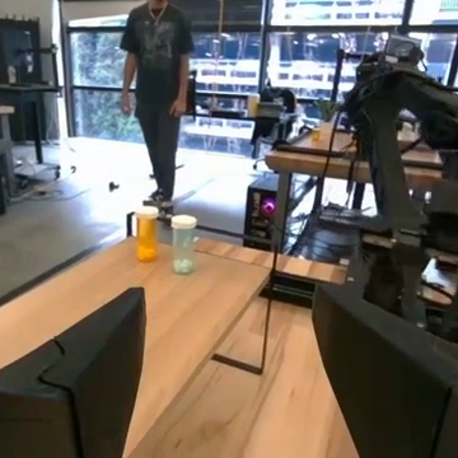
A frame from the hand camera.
**Question:** Tell me whether the jaws would still fall short of the white cap seen at 182,222 once pushed 600 millimetres along their axis. Return a boolean.
**Answer:** False

**Question:** Is the white cap seen at 182,222 found on the right side of the jaws from the camera's view? Return a boolean.
**Answer:** False

